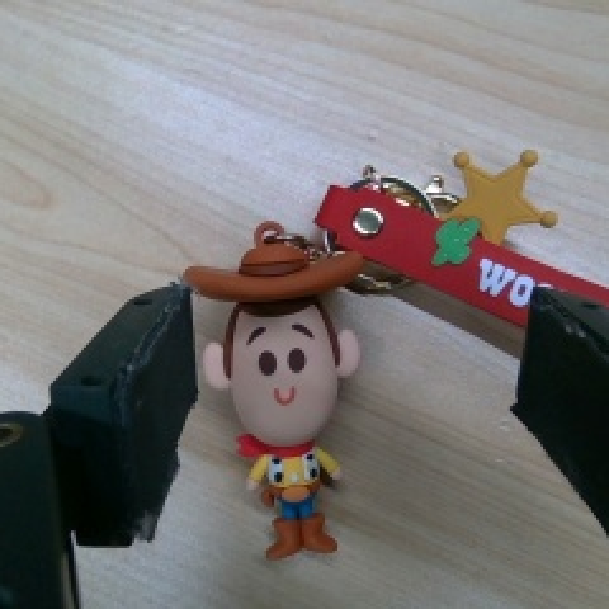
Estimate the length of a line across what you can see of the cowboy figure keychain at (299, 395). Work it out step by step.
Actual size ≈ 7.7 cm
Opposite edges: (263, 225), (332, 550)
Size in pixels = sqrt((332 - 263)^2 + (550 - 225)^2) = 332 px
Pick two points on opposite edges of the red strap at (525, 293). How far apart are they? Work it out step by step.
Actual size ≈ 1.6 cm
Opposite edges: (513, 323), (538, 262)
Size in pixels = sqrt((538 - 513)^2 + (323 - 262)^2) = 66 px
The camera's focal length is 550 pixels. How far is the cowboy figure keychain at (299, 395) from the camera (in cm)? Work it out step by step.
Depth = focal length * actual size / size in pixels = 550 * 7.7 / 332 = 12.8 cm
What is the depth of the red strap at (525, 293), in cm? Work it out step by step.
Depth = focal length * actual size / size in pixels = 550 * 1.6 / 66 = 13.3 cm
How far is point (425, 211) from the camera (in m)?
0.145
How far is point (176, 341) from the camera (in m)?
0.092
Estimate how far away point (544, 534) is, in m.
0.135
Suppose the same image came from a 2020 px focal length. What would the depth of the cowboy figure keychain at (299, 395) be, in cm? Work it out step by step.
Depth = focal length * actual size / size in pixels = 2020 * 7.7 / 332 = 46.8 cm
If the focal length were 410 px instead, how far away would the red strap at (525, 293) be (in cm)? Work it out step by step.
Depth = focal length * actual size / size in pixels = 410 * 1.6 / 66 = 9.9 cm
